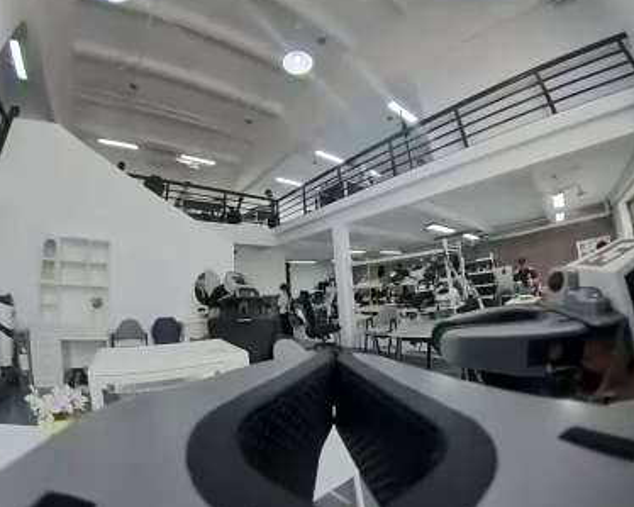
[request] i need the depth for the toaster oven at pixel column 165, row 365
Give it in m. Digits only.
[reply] 0.63
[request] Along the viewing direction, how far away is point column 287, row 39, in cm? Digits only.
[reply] 434
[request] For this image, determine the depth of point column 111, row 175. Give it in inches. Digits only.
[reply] 130
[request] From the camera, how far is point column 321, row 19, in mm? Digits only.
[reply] 3855
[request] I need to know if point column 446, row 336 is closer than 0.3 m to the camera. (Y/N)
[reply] Y.
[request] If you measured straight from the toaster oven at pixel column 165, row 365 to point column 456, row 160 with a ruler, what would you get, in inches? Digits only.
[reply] 148
